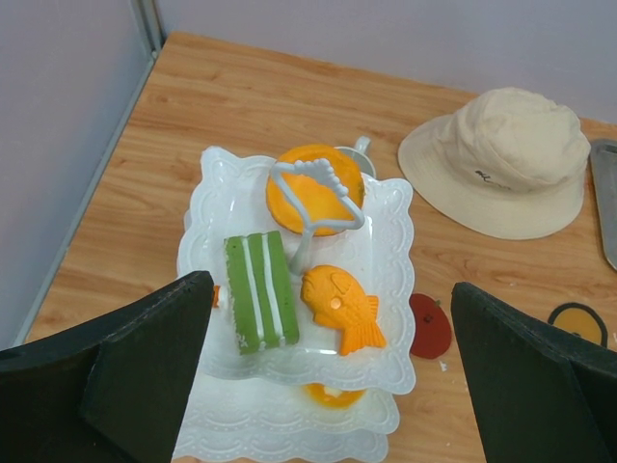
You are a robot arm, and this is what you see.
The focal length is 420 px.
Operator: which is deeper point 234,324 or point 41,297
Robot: Measured from the camera, the farther of point 234,324 and point 41,297 is point 41,297.
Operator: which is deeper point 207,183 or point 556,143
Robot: Measured from the camera, the farther of point 207,183 and point 556,143 is point 556,143.
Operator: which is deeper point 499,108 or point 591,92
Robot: Measured from the camera, the farther of point 499,108 and point 591,92 is point 591,92.
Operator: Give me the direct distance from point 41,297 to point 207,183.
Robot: Measured in 3D, the distance from point 41,297 to point 207,183 is 0.389 m.
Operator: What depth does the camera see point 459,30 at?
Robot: The distance from the camera to point 459,30 is 0.618 m.
